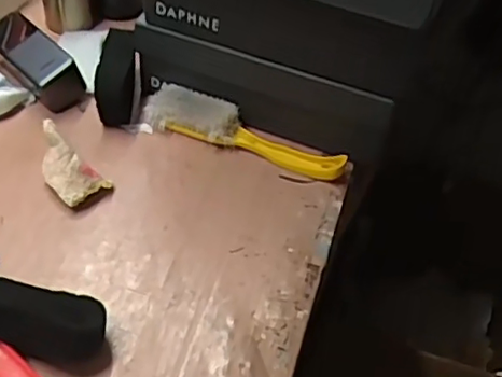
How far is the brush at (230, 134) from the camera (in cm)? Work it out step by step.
Opposite edges: (146, 101), (349, 170)
Actual size across the view ≈ 23.9 cm
Size in pixels = √((349 - 146)² + (170 - 101)²) = 214 px
Focal length ≈ 670 px
Distance = focal length · actual size / size in pixels = 670 · 23.9 / 214 = 74.8 cm
